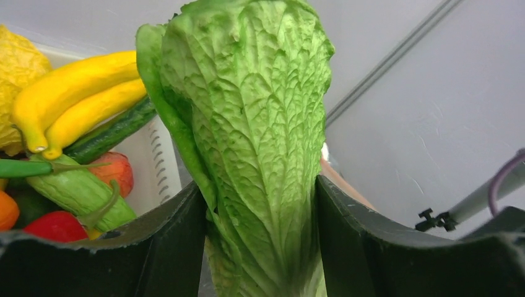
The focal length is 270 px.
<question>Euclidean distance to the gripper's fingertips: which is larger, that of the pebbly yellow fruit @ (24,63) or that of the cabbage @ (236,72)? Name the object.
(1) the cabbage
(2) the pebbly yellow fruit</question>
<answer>2</answer>
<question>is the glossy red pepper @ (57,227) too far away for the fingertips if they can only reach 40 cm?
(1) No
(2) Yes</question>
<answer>1</answer>
